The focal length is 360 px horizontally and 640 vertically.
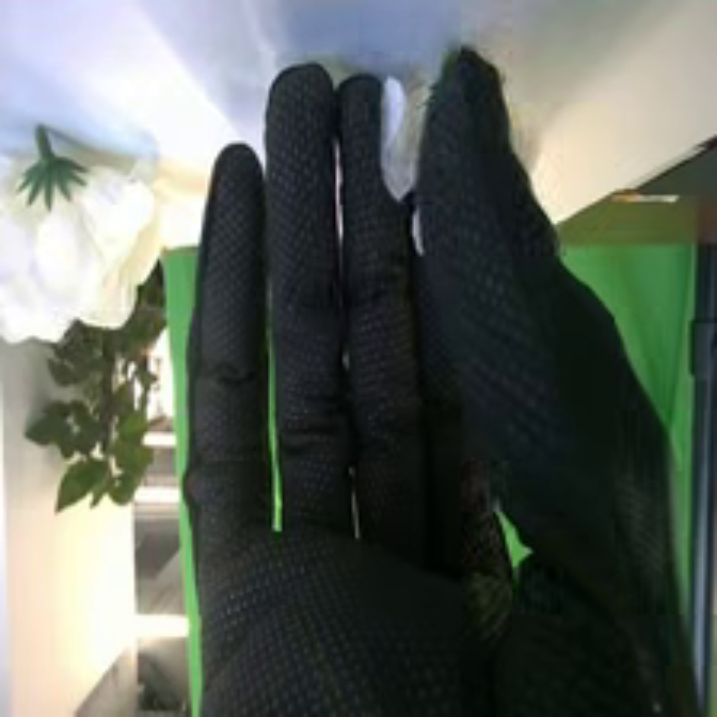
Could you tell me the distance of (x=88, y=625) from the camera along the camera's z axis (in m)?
2.769

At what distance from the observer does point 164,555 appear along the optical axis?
152.76 inches

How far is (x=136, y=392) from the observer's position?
2758mm

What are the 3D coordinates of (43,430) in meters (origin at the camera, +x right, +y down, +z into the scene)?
(-2.118, 0.278, 2.380)

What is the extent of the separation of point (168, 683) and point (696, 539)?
4170mm

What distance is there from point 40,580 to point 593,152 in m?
3.303

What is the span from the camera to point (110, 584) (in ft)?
9.782

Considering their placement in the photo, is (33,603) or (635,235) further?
(33,603)

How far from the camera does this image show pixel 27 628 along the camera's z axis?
2.328 metres

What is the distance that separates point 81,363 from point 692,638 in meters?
3.129

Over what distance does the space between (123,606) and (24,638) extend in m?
0.866

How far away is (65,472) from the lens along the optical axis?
2.549 meters

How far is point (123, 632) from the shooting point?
10.329ft

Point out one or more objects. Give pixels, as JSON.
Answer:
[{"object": "big white bloom", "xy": [97, 248]}]

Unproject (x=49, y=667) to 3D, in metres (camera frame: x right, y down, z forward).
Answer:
(-2.148, 1.203, 2.470)

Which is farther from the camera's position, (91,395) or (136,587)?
(136,587)

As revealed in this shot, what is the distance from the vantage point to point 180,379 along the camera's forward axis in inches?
48.75
